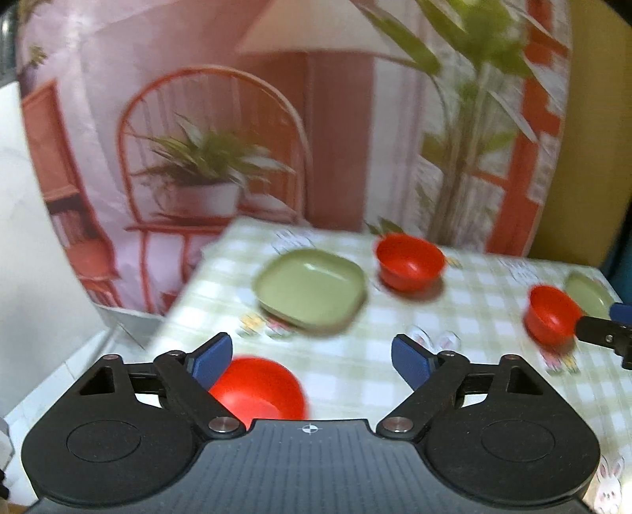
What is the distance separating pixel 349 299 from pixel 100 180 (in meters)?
0.612

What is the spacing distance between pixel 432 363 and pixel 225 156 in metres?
0.549

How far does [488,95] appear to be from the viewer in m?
0.394

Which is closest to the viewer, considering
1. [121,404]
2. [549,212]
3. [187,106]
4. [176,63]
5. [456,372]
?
[121,404]

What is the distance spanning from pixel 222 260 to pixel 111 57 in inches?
18.87

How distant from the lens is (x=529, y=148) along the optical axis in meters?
0.434

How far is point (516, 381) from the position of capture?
0.249 ft

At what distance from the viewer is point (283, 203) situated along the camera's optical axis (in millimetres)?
619

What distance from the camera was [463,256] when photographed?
54.3cm

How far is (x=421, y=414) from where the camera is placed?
0.062 m

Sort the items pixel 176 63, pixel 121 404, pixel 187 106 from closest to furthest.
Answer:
pixel 121 404 → pixel 176 63 → pixel 187 106

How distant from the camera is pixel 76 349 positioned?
872 millimetres

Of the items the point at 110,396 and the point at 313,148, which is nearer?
the point at 110,396

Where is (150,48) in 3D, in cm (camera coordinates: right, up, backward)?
(-29.2, 39.8, -36.8)

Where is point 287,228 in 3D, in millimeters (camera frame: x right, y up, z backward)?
(-47, 79, -610)

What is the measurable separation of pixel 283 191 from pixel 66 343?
1.020 metres

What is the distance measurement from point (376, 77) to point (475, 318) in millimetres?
423

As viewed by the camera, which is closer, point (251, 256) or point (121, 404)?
point (121, 404)

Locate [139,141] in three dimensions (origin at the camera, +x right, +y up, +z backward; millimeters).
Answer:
(-353, 258, -496)

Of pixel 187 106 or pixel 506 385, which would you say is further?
pixel 187 106

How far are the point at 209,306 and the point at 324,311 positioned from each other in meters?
0.166

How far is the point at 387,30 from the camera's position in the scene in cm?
35.3

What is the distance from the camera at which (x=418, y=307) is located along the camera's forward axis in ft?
1.387
